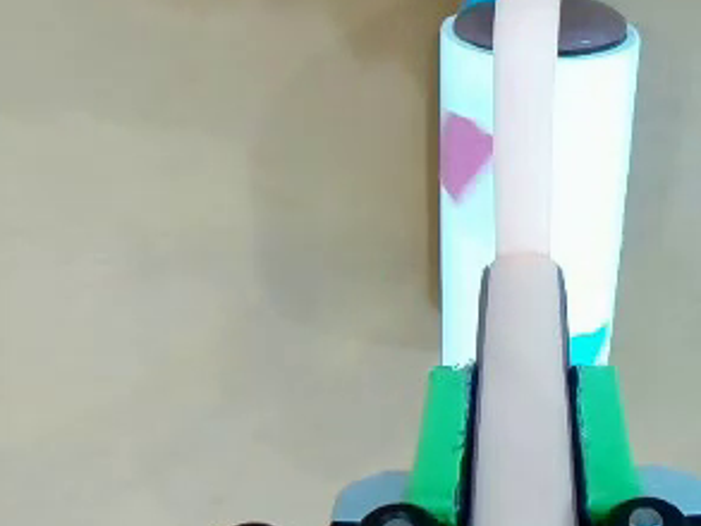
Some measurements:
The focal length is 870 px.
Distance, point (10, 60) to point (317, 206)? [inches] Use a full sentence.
Point (10, 60) and point (317, 206) are 3.3 in apart.
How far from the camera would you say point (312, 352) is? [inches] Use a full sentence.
The range from the camera to point (312, 352) is 9.7 in.
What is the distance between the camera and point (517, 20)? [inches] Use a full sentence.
Relative to the camera, point (517, 20) sits at a depth of 5.9 in.
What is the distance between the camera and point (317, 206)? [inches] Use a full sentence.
The depth of point (317, 206) is 8.7 in.
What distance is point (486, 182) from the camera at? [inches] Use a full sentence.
Along the camera's viewing axis, point (486, 182) is 7.2 in out.
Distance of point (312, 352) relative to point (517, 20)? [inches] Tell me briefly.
Straight-line distance, point (517, 20) to point (312, 352): 5.0 in.
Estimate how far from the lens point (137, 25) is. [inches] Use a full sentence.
Along the camera's viewing axis, point (137, 25) is 7.4 in out.
